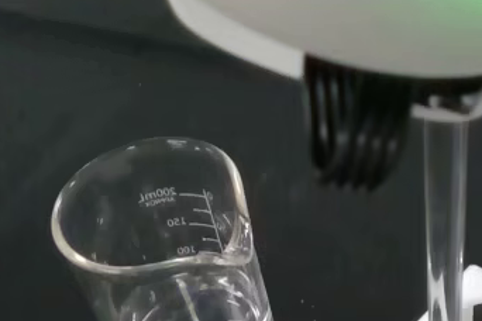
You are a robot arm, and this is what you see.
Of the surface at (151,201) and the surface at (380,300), the surface at (151,201) is higher.
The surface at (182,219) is 5.9cm above the table.
